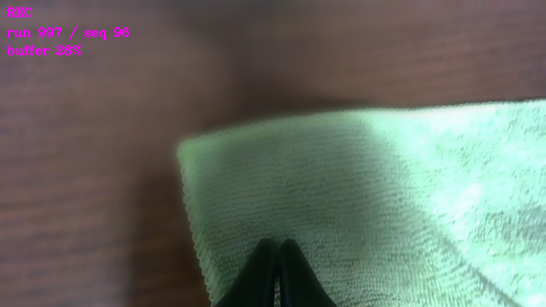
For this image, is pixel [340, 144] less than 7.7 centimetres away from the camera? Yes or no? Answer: no
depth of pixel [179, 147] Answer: roughly 10.1 centimetres
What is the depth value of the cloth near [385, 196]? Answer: roughly 10.8 centimetres
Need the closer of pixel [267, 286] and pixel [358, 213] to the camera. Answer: pixel [267, 286]
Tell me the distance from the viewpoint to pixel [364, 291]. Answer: roughly 10.2 centimetres
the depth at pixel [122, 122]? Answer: roughly 10.0 centimetres
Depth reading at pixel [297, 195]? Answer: roughly 10.4 centimetres
